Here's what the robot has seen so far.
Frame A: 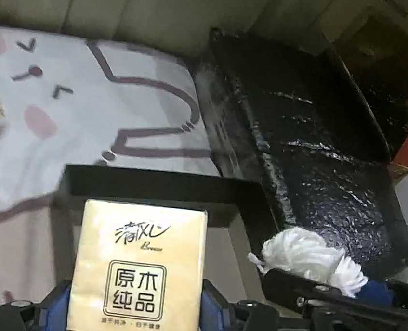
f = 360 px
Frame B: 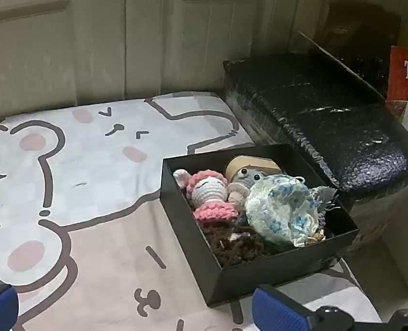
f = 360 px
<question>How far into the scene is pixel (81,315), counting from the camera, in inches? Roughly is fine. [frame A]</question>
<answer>5</answer>
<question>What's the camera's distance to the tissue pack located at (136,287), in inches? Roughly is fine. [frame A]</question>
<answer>5</answer>
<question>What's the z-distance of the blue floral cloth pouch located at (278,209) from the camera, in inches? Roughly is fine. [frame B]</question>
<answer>16</answer>
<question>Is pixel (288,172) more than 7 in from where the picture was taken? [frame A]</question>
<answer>Yep.</answer>
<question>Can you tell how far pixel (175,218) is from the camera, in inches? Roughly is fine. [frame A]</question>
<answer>6</answer>
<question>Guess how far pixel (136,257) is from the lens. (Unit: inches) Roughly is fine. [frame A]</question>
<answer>5</answer>
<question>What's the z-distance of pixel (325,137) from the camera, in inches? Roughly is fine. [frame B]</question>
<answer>21</answer>
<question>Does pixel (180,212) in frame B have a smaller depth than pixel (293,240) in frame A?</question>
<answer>Nope.</answer>
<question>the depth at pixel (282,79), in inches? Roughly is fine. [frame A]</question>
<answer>18</answer>
